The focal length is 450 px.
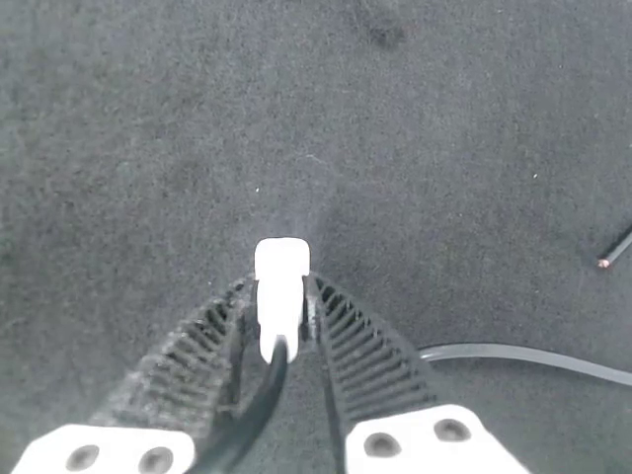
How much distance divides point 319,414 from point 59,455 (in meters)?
0.104

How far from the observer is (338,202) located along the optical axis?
6.54 inches

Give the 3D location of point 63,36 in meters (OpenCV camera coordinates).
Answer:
(-0.086, -0.068, 0.157)

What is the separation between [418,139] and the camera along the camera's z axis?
0.561ft

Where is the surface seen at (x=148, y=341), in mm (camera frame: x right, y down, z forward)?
(-56, 38, 156)

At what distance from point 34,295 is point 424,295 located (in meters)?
0.137

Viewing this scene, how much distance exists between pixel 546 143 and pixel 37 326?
19.8 centimetres

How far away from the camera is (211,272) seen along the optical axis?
0.159 metres

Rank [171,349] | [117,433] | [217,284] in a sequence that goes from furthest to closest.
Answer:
[217,284], [171,349], [117,433]

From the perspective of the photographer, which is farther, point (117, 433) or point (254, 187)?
point (254, 187)

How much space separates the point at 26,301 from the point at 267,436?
0.094 meters

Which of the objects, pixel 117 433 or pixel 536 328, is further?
pixel 536 328

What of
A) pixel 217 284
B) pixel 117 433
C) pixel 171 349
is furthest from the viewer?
pixel 217 284

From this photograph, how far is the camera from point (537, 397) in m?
0.172

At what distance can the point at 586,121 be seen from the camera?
0.180 m

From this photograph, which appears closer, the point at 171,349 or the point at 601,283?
the point at 171,349

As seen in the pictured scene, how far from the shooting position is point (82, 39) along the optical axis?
0.158 m

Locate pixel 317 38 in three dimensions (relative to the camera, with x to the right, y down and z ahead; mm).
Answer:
(3, -72, 168)

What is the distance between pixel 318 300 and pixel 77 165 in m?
0.099

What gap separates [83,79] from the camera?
0.157 metres

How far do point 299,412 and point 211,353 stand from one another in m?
0.075

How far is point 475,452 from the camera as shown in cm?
7.4

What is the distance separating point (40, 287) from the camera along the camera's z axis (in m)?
0.153
